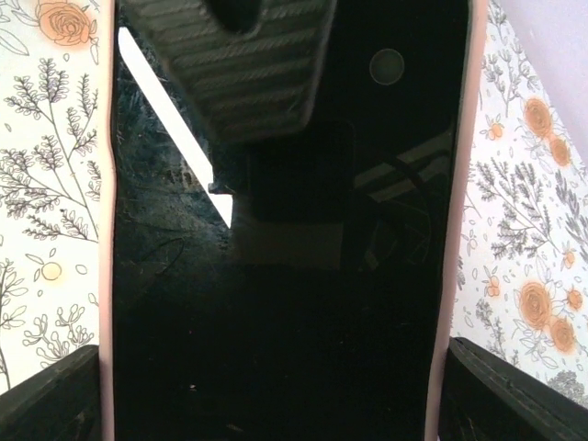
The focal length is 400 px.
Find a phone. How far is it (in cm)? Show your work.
Position in the image: (277, 273)
Endpoints: (110, 220), (459, 220)
Size in pixels = 459 − 110 = 349 px
True size ≈ 7.5 cm
Depth = focal length × true size ÷ size in pixels = 400 × 7.5 ÷ 349 = 8.6 cm
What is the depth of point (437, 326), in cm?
8.6
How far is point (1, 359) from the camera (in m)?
0.185
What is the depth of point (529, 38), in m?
0.387
